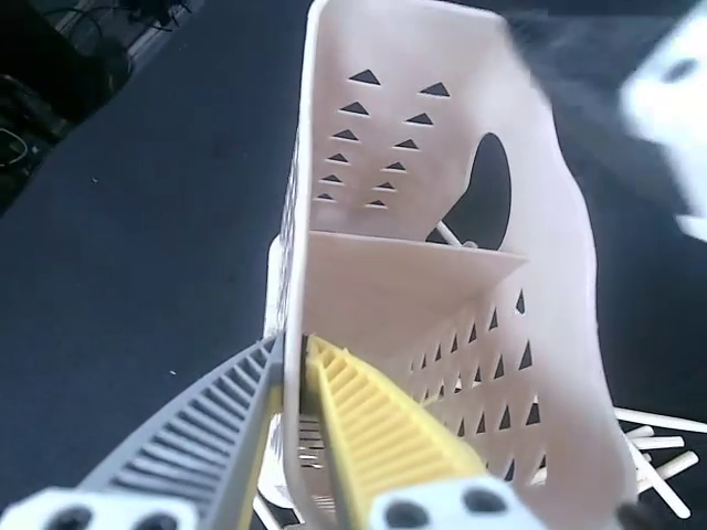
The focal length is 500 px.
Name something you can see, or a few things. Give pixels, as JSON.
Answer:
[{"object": "basket", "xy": [420, 277]}]

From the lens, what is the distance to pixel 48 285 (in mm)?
363

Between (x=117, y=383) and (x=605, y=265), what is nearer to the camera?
(x=605, y=265)

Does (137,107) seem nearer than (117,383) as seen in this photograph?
No

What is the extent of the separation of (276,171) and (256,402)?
0.255 metres

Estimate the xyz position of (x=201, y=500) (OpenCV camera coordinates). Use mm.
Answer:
(-21, 36, 75)

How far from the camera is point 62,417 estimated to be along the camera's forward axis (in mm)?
337

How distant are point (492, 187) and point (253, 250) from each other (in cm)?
15.6

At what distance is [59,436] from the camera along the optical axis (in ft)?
1.097

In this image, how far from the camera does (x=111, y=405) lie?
0.330m

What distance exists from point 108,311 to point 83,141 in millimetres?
136

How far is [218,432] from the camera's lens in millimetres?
91

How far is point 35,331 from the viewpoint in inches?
14.06

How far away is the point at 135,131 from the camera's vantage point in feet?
1.228

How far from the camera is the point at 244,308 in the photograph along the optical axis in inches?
12.70

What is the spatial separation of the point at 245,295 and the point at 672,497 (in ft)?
0.847

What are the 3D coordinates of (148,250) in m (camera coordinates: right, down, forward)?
(-0.133, -0.006, 0.350)

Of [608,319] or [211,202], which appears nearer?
[608,319]
